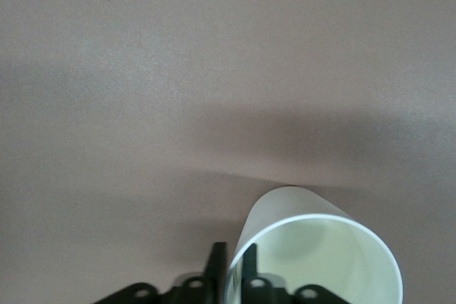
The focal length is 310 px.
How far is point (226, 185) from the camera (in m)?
0.207
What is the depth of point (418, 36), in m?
0.193
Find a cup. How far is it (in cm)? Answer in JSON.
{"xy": [314, 263], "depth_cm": 20.4}
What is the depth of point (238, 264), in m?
0.141
